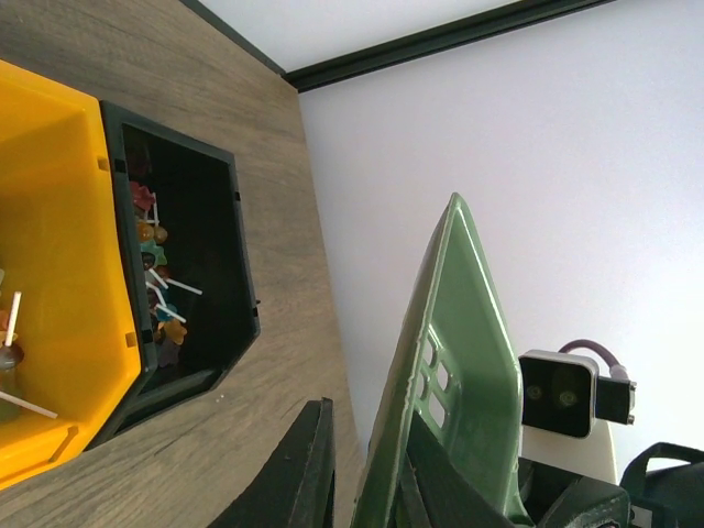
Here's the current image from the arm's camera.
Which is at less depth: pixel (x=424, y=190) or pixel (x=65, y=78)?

pixel (x=65, y=78)

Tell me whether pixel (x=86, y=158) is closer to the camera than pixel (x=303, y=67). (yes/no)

yes

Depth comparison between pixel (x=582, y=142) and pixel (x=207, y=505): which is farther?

pixel (x=582, y=142)

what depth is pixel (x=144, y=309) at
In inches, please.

8.7 in

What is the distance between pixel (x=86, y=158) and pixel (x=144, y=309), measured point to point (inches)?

3.1 in

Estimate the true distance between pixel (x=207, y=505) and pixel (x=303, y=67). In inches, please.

26.0 in

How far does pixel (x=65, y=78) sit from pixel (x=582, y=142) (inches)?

25.6 in

